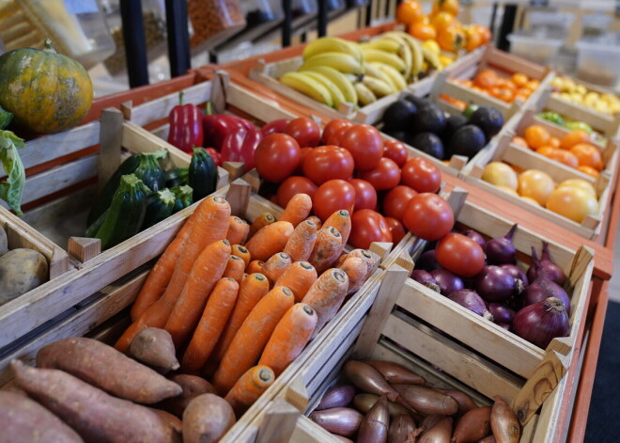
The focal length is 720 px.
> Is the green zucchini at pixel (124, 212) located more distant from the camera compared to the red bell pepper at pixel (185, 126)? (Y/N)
N
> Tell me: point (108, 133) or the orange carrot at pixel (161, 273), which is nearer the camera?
The orange carrot at pixel (161, 273), I think.
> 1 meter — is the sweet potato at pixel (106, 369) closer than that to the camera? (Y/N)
Y
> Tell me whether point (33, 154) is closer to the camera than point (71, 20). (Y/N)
Y
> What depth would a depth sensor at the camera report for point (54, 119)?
Maybe 1.062 meters.
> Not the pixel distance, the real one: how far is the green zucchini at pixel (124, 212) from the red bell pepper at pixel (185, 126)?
Roughly 0.321 meters in a straight line.
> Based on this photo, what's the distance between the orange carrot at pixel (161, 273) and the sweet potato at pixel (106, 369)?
~0.200 meters
